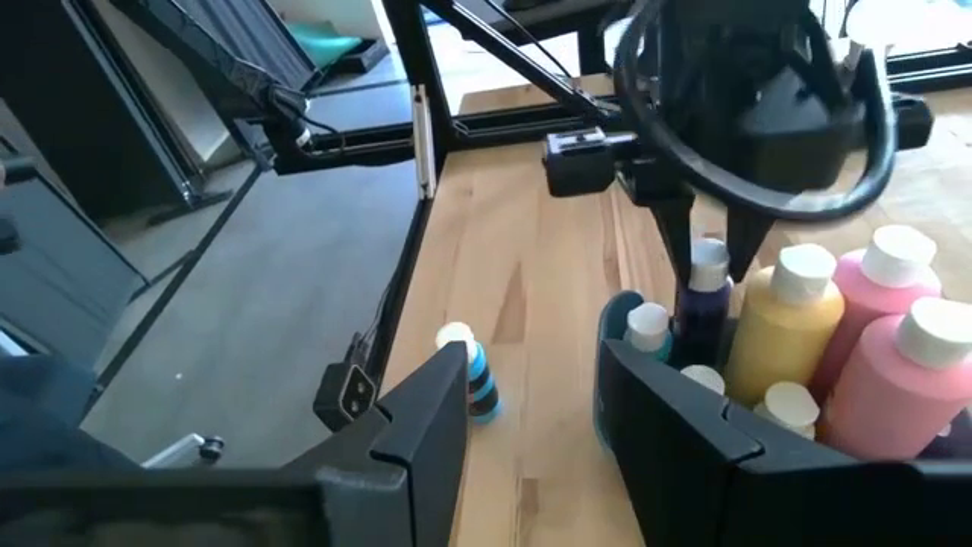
1. Suppose someone pokes the yellow bottle at (792,313) so it slides right in the picture; does it go toward the centre or away from the centre of the frame?
[1] away from the centre [2] toward the centre
1
2. Pushing the yellow bottle at (792,313) from its left side in the image, would it travel toward the middle or the edge of the photo?
[1] the middle [2] the edge
2
3. In a right-to-left scan of the image, is the pink squeeze bottle at (886,278) met after or before the midpoint?
[1] after [2] before
2
